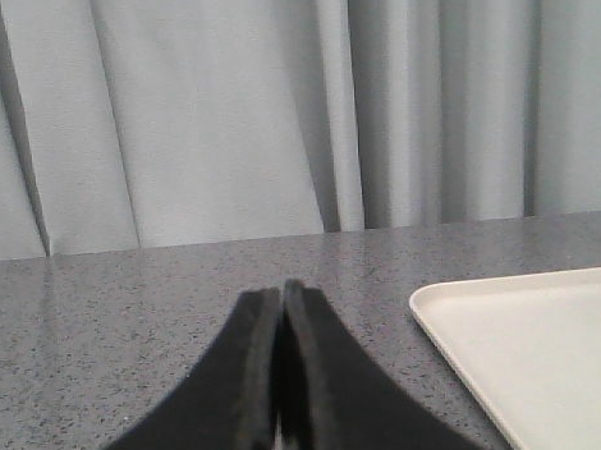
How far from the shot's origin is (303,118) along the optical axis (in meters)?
0.64

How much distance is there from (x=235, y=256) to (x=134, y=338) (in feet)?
0.57

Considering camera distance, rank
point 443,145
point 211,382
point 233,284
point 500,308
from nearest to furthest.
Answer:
point 211,382 → point 500,308 → point 233,284 → point 443,145

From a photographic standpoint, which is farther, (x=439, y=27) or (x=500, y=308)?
(x=439, y=27)

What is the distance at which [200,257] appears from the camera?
1.932ft

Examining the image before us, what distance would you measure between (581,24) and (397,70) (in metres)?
0.20

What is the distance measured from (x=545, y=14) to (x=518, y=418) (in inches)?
19.18

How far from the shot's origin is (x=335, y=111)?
62.6 cm

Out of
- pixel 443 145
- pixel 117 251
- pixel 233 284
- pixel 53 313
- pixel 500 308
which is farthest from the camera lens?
pixel 443 145

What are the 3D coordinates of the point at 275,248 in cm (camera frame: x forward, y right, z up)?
(60.8, -2.4, -2.3)

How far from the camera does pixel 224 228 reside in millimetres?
642

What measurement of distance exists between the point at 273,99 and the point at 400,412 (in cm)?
55.7

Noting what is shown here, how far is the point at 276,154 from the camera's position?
62.7 centimetres

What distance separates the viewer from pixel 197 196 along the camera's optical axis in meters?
0.63

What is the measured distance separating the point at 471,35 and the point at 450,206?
0.602 ft

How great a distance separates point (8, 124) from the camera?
1.943ft

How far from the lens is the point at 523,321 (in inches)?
16.45

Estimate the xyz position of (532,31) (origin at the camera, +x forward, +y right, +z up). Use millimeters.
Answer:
(655, 242, 202)

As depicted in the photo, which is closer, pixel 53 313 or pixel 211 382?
pixel 211 382

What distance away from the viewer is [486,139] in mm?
656

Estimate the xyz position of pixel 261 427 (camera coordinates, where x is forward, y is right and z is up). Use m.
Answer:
(0.081, -0.005, -0.025)

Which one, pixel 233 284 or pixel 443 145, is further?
pixel 443 145

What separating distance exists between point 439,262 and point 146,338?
0.25 metres
